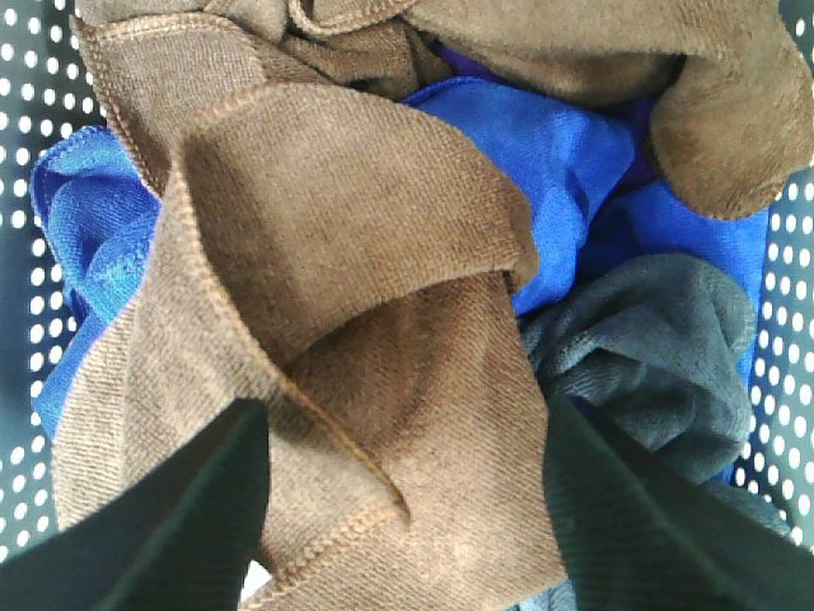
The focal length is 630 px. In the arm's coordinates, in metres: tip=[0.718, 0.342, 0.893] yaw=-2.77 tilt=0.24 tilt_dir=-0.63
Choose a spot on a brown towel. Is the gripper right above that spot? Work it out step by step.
Brown towel: pixel (345, 320)
Spot straight below the gripper: (420, 383)
Error right in the image ≈ -0.018 m
Error up in the image ≈ 0.018 m
Image right, in the arm's axes = (cos(yaw), sin(yaw)) = (cos(-2.77), sin(-2.77)) = (-0.932, -0.363)
Image up, in the arm's axes = (-sin(yaw), cos(yaw)) = (0.363, -0.932)
Move = error right × image right + error up × image up = -0.018 × (-0.932, -0.363) + 0.018 × (0.363, -0.932) = (0.023, -0.010) m
Goal = tip + move = (0.718, 0.342) + (0.023, -0.010) = (0.741, 0.332) m
Distance to move = √(0.023² + (-0.010)²) = 0.025 m
Lined up (within 0.02 m)? 0.025 ≥ 0.02, so no
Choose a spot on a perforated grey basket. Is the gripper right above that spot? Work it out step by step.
Perforated grey basket: pixel (32, 103)
Spot straight below the gripper: (420, 383)
Error right in the image ≈ -0.131 m
Error up in the image ≈ 0.071 m
Image right, in the arm's axes = (cos(yaw), sin(yaw)) = (cos(-2.77), sin(-2.77)) = (-0.932, -0.363)
Image up, in the arm's axes = (-sin(yaw), cos(yaw)) = (0.363, -0.932)
Move = error right × image right + error up × image up = -0.131 × (-0.932, -0.363) + 0.071 × (0.363, -0.932) = (0.148, -0.019) m
Goal = tip + move = (0.718, 0.342) + (0.148, -0.019) = (0.866, 0.323) m
Distance to move = √(0.148² + (-0.019)²) = 0.149 m
Lined up (within 0.02 m)? 0.149 ≥ 0.02, so no
